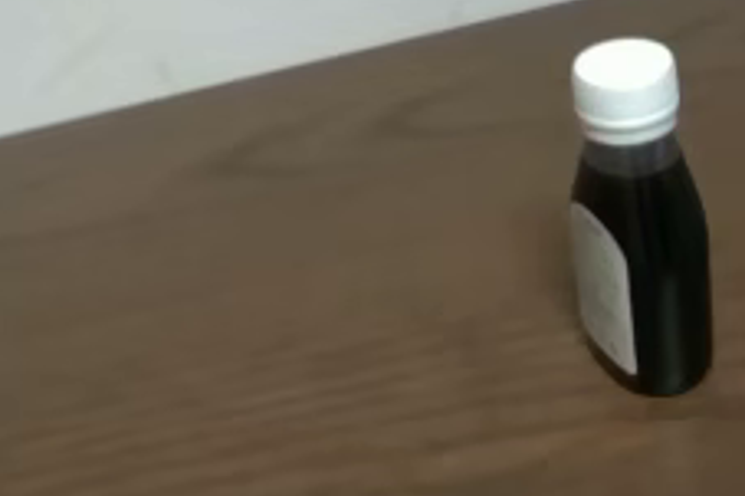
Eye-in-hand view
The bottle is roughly 4.0 cm across.
